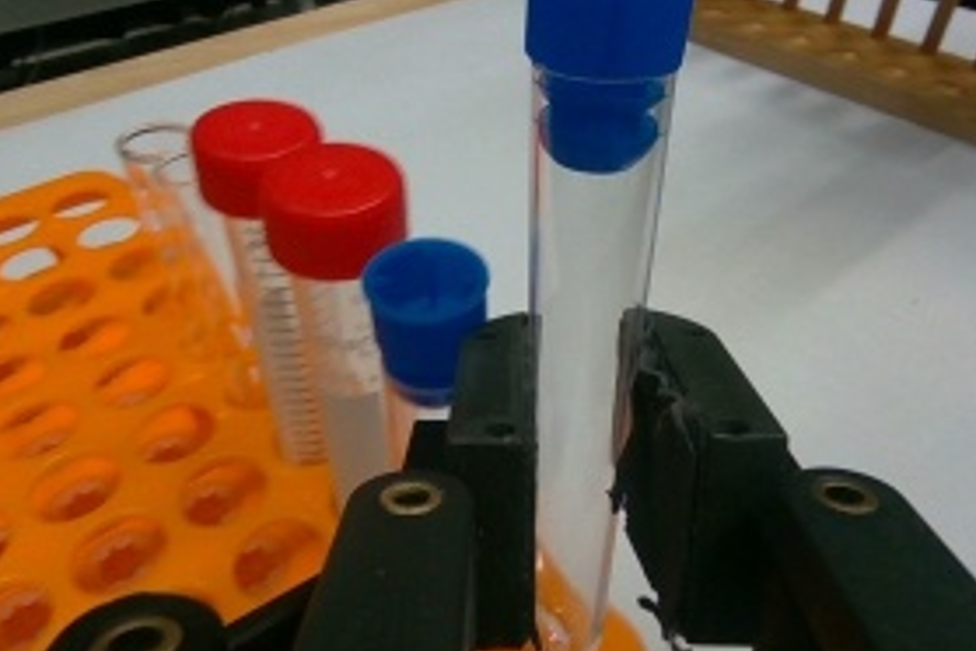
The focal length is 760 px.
will need to grip the blue cap at (425, 278), how wide is it
Use cm. Number only.
Answer: 1.3
what depth is the blue cap at (425, 278) at
Use cm. Number only.
Answer: 9.7
